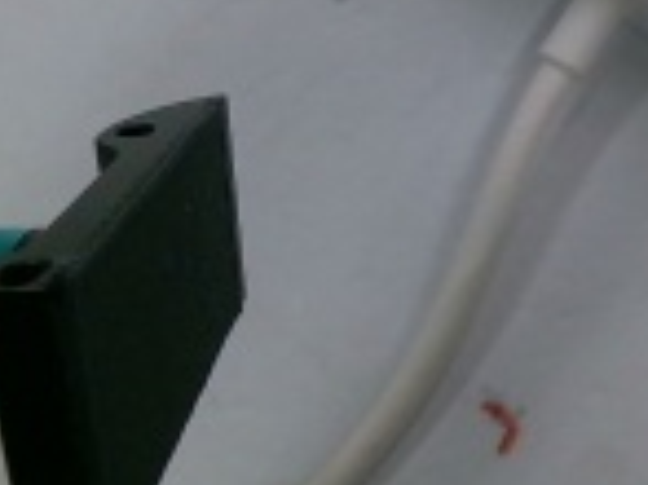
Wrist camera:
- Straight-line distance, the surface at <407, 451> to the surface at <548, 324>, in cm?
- ~3.8 cm
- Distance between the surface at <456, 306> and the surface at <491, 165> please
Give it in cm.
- Estimated: 2.9 cm.
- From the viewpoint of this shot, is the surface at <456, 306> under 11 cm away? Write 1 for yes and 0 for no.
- 0
